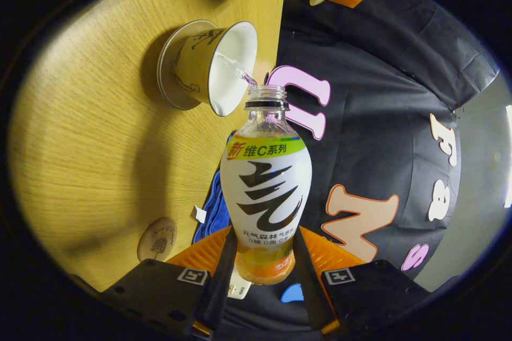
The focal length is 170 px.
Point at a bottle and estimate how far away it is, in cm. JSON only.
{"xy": [265, 174], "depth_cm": 8.6}
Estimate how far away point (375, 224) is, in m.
0.514
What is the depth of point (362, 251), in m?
0.493
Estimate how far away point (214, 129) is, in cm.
26.7
